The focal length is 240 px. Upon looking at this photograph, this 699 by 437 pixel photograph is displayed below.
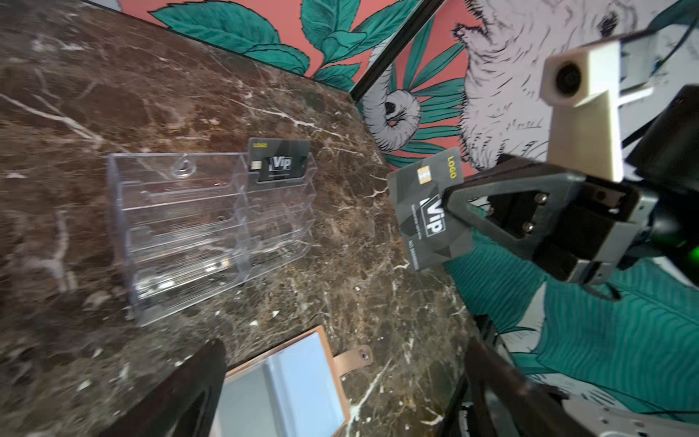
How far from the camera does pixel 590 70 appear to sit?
0.492ft

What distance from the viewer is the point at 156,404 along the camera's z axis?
0.07m

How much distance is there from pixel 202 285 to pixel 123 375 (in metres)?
0.09

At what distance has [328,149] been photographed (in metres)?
0.54

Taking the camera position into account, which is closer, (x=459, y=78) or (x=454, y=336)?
(x=454, y=336)

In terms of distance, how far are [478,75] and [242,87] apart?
0.55 meters

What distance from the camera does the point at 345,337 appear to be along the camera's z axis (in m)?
0.35

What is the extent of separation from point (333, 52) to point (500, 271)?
2.247ft

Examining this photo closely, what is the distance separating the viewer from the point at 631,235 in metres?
0.15

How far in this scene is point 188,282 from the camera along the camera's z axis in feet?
0.83

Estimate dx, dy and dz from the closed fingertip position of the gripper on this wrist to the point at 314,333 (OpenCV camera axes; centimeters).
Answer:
(-3.7, 9.3, 21.3)

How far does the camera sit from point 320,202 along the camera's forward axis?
1.450ft

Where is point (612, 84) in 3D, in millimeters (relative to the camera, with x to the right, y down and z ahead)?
(164, -72, 149)

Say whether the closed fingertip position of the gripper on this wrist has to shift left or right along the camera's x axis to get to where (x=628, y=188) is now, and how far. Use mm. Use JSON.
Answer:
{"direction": "right", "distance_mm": 177}

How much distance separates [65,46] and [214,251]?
28.2 cm

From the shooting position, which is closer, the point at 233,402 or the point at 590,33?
the point at 233,402

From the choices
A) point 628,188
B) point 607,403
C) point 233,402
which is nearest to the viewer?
point 628,188

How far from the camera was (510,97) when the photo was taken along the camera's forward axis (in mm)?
563

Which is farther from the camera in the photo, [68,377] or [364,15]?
[364,15]

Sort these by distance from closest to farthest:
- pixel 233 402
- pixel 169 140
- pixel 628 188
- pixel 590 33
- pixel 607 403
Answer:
pixel 628 188 → pixel 233 402 → pixel 169 140 → pixel 590 33 → pixel 607 403

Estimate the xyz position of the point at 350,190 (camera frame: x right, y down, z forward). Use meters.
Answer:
(0.014, -0.043, 0.520)

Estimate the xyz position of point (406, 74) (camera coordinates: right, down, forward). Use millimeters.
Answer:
(185, -376, 717)

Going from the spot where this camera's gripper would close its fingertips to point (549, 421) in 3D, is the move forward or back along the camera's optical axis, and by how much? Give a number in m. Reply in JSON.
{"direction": "back", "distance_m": 0.037}

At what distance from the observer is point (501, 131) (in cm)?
58.3

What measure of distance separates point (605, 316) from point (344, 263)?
56.5cm

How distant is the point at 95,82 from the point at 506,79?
0.74 m

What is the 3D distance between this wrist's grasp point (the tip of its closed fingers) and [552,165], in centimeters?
18.9
